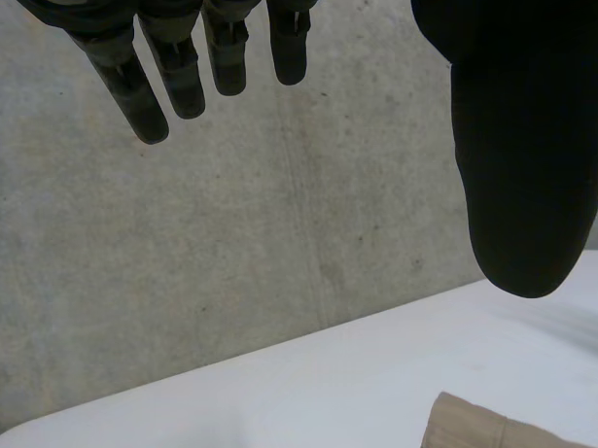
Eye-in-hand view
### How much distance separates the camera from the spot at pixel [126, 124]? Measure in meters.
Approximately 0.604 meters.

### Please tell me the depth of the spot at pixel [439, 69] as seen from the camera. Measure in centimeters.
That's 73.7 centimeters.

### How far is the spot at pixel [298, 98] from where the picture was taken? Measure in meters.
Roughly 0.669 meters from the viewpoint.

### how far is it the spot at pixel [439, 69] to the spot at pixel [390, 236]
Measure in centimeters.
Around 33.8 centimeters, point to point.

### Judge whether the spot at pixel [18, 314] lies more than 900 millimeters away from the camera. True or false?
false

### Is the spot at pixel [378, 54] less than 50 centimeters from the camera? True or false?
false

